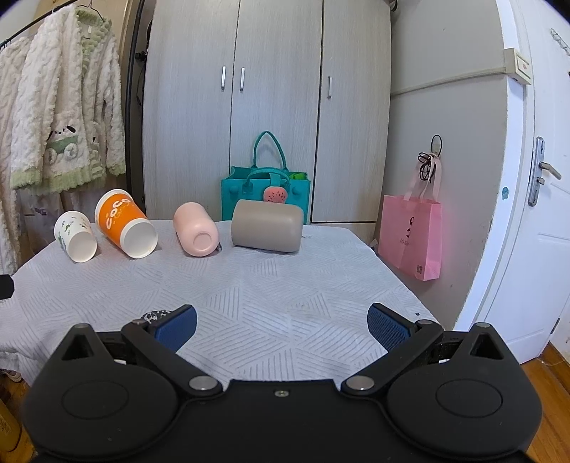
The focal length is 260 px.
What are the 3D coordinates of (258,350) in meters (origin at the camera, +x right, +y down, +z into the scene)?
(-0.018, 0.092, 0.221)

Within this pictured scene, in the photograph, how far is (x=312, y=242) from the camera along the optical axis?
474mm

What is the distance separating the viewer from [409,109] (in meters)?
0.927

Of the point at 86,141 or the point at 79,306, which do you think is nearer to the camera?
the point at 79,306

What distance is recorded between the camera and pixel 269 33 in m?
0.803

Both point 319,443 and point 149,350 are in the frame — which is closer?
point 319,443

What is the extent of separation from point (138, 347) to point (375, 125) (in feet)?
4.036

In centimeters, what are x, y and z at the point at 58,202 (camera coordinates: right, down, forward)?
(-106.7, -21.3, 94.0)

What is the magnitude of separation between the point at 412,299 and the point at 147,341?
327 millimetres

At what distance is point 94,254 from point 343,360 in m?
0.394

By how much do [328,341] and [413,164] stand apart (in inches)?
37.80

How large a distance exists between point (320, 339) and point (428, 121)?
3.150 ft

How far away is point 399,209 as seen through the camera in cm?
92.5

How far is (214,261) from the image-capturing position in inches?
14.63

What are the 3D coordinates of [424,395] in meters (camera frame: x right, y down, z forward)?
(0.033, 0.034, 0.047)

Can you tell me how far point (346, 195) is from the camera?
1.153 metres

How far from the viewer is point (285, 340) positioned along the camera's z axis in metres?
0.236

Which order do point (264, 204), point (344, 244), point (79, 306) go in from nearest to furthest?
1. point (79, 306)
2. point (264, 204)
3. point (344, 244)

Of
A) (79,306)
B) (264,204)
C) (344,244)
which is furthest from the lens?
(344,244)

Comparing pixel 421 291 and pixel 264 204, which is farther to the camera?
pixel 421 291

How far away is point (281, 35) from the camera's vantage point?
816mm

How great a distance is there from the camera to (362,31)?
2.802 feet

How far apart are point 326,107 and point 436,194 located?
0.560m
